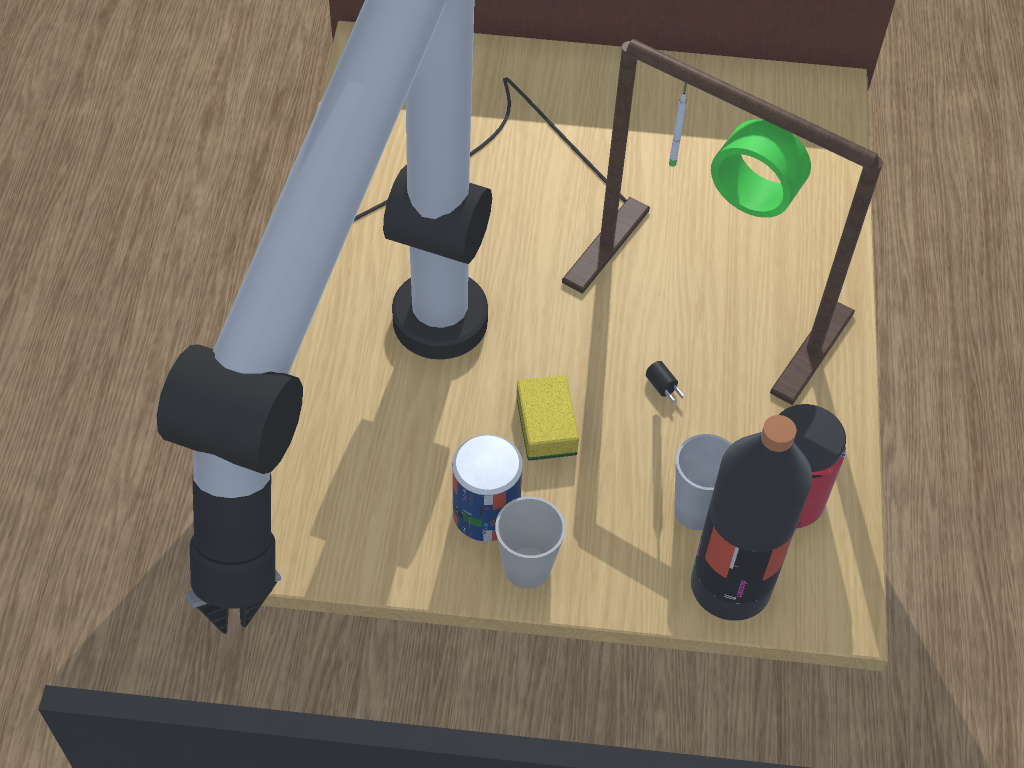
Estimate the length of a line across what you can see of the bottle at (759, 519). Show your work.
Actual span ≈ 8.5 cm
Edges: (710, 503), (794, 531)
Apparent span = √((794 − 710)² + (531 − 503)²) = 89 px
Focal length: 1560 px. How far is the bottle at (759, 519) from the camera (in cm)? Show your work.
Depth = focal length × actual span / apparent span = 1560 × 8.5 / 89 = 149.0 cm
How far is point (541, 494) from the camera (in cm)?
173.4
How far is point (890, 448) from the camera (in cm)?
269.1
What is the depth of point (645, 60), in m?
1.645
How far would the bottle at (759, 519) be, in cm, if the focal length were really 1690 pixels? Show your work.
Depth = focal length × actual span / apparent span = 1690 × 8.5 / 89 = 161.4 cm
